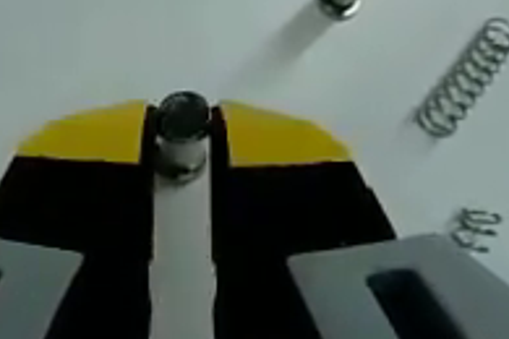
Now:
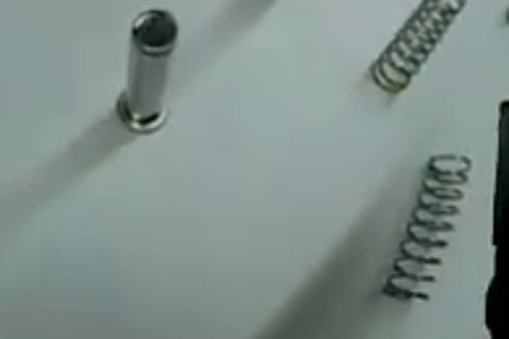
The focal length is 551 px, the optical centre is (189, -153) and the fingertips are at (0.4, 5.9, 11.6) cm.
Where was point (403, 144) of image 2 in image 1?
[440, 195]
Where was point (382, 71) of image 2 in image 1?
[428, 115]
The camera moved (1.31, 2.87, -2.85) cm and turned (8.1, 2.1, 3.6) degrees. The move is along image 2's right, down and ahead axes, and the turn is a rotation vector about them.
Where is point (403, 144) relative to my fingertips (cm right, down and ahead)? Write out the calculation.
In image 1: (440, 195)
Lens distortion: too large to triangulate
Depth: about 16.1 cm
Right of the camera: about 7.4 cm
Down from the camera: about 10.3 cm
From the fingertips = (right, down, depth) - fingertips = (7.4, 10.3, 16.1) - (0.4, 5.9, 11.6) = (7.0, 4.4, 4.5) cm
Between the fingers? no
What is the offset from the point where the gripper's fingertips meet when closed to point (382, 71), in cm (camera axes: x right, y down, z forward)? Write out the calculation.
In image 1: (428, 115)
Lens distortion: too large to triangulate
Depth: about 17.8 cm
Right of the camera: about 6.9 cm
Down from the camera: about 8.1 cm
From the fingertips = (right, down, depth) - fingertips = (6.9, 8.1, 17.8) - (0.4, 5.9, 11.6) = (6.5, 2.2, 6.2) cm
Between the fingers? no
